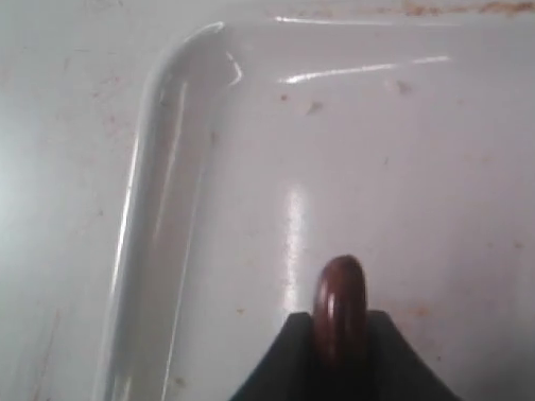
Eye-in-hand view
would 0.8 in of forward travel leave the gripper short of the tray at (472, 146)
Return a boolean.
True

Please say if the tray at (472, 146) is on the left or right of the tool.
right

